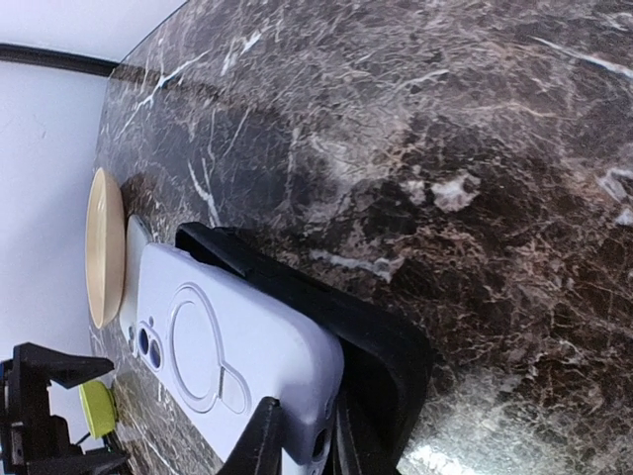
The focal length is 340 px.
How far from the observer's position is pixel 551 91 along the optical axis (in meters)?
0.08

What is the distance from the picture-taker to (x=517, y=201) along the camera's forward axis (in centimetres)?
8.9

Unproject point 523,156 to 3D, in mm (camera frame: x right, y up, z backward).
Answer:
(66, 25, -87)

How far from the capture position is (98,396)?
44.2 cm

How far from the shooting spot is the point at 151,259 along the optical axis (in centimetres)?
16.8

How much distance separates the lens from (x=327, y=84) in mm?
142

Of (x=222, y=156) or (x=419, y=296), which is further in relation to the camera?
(x=222, y=156)

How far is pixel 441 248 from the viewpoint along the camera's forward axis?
107 mm

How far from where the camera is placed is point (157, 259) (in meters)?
0.16

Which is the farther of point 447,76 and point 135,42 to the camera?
point 135,42

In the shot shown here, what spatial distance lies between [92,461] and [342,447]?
21.9 cm

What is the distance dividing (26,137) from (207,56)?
0.54m

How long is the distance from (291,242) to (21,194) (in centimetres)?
65.6

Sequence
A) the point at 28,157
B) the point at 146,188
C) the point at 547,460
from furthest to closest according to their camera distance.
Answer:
the point at 28,157, the point at 146,188, the point at 547,460

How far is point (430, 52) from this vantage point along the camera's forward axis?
0.351ft

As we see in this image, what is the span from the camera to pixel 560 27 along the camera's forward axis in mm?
73

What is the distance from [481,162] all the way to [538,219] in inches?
1.02

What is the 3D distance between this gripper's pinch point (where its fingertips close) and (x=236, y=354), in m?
0.03

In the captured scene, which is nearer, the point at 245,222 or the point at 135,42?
the point at 245,222

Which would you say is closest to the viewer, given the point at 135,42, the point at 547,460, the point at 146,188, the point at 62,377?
the point at 547,460

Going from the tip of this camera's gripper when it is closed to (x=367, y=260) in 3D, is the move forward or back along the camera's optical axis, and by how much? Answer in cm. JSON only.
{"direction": "forward", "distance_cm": 3.5}

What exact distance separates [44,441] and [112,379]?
30.4cm

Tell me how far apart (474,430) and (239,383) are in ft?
0.27

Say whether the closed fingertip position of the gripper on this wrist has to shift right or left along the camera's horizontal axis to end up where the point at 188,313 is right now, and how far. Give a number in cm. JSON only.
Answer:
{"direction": "left", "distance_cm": 5.1}

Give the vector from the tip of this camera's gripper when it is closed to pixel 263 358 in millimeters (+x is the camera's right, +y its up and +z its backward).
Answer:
(-14, 15, -7)

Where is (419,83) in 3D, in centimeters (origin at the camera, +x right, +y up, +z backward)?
(4.1, 5.7, -11.1)

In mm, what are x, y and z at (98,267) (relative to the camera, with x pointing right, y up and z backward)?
(-308, -43, -434)
